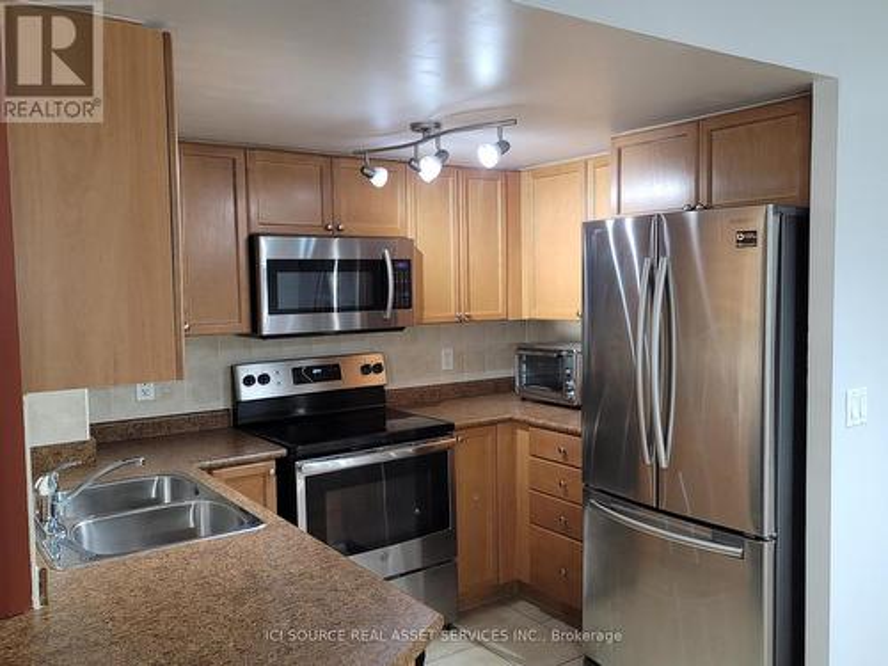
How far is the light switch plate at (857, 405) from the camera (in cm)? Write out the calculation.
Endpoints: (855, 387), (856, 426)
Real size ≈ 12.4 cm
Apparent size = √((856 - 855)² + (426 - 387)²) = 39 px
Focal length ≈ 730 px
Depth = focal length · real size / apparent size = 730 · 12.4 / 39 = 232.1 cm
